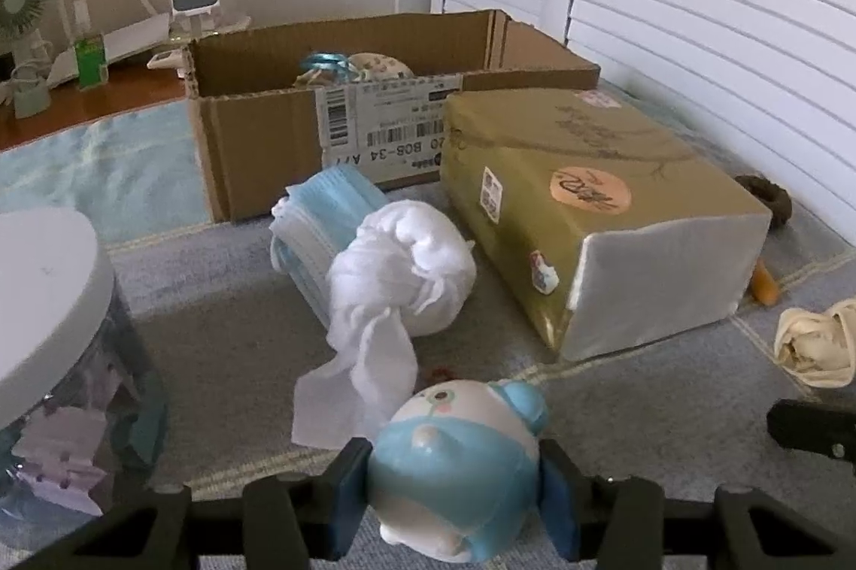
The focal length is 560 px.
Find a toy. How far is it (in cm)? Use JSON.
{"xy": [453, 466], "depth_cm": 12.1}
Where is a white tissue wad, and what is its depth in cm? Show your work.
Position in the image: (399, 283)
Edge pixels: (306, 445), (438, 210)
Size in the image = sqrt((438 - 306)^2 + (445 - 210)^2) = 270 px
Actual size ≈ 9.0 cm
Distance from the camera = focal length * actual size / size in the image = 560 * 9.0 / 270 = 18.7 cm
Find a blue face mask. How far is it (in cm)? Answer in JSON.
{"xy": [316, 222], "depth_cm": 21.7}
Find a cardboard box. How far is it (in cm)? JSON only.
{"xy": [265, 134], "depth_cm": 24.0}
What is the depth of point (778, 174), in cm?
36.1
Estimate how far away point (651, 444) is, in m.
0.183
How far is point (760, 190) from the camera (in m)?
0.302
